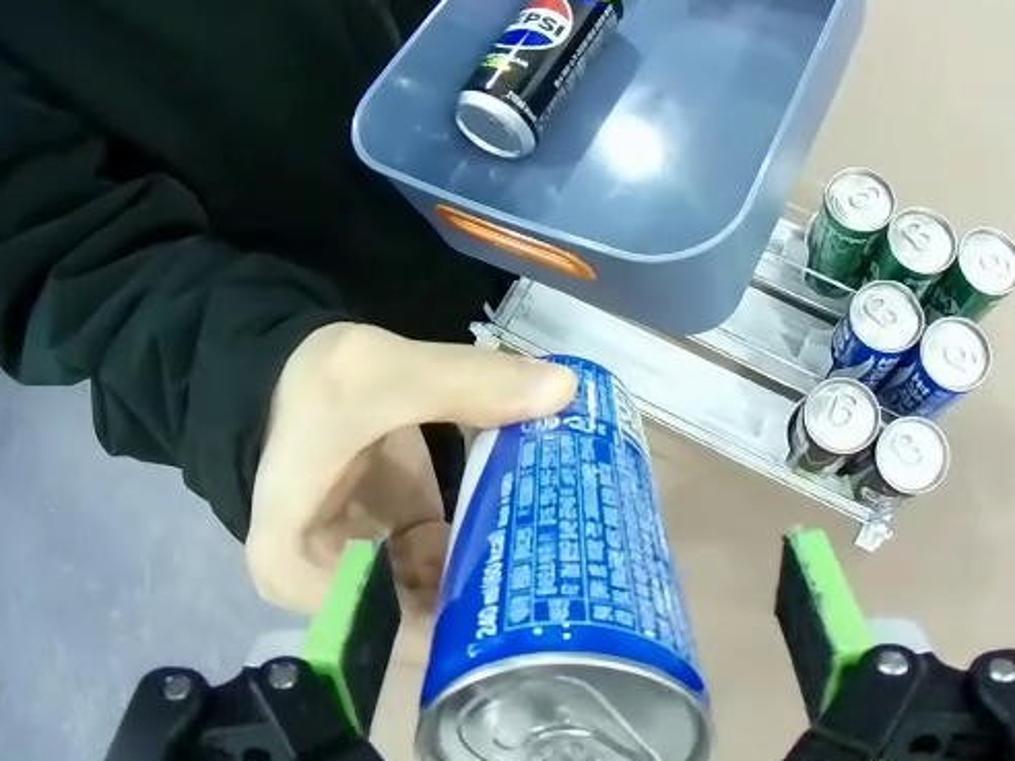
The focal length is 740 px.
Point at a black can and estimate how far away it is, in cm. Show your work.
Position in the image: (539, 58)
Opposite edges: (503, 35), (572, 80)
Size in pixels = sqrt((572 - 503)^2 + (80 - 35)^2) = 82 px
Real size ≈ 4.6 cm
Depth = focal length * real size / size in pixels = 740 * 4.6 / 82 = 41.5 cm
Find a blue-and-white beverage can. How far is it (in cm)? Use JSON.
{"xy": [555, 590], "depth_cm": 11.6}
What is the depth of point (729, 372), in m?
0.610
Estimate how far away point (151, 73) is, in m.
0.354
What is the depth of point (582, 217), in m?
0.399
